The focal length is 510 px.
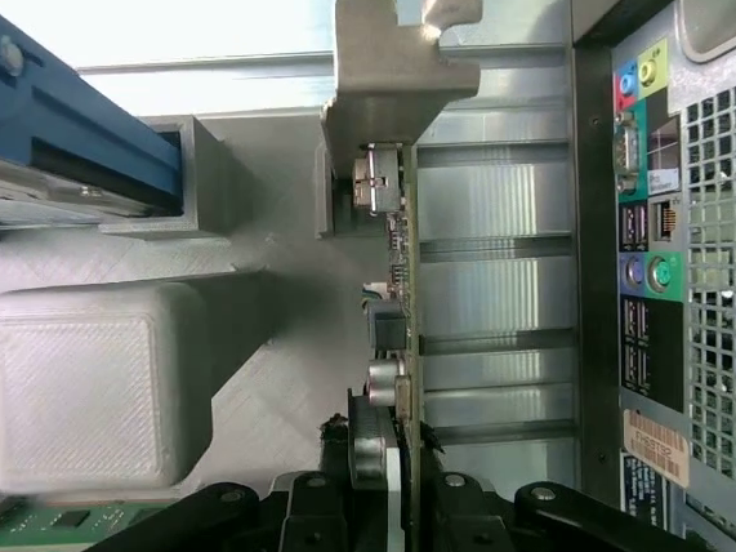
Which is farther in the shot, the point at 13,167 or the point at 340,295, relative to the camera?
the point at 340,295

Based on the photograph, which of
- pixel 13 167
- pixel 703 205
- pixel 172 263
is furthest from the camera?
pixel 172 263

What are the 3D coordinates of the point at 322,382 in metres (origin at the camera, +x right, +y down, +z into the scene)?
(-0.019, 0.044, 0.209)

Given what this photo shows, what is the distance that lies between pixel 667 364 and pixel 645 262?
36 millimetres

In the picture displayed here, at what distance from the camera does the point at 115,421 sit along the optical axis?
66 mm

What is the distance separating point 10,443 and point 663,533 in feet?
0.345

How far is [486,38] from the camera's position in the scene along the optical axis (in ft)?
0.691

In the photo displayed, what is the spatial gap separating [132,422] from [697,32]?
0.599ft

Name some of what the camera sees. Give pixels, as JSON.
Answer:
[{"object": "gpu", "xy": [404, 270]}]

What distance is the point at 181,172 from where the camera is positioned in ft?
0.546

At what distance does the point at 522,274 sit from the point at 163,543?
0.566ft

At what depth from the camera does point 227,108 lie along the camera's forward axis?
0.208m

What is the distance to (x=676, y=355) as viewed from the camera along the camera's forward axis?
0.552 ft

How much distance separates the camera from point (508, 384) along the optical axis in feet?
0.715

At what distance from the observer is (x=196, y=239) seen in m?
0.203

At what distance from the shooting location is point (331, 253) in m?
0.207

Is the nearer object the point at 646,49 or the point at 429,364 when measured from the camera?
the point at 646,49

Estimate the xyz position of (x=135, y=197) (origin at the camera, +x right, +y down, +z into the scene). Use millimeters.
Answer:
(-64, -21, 138)
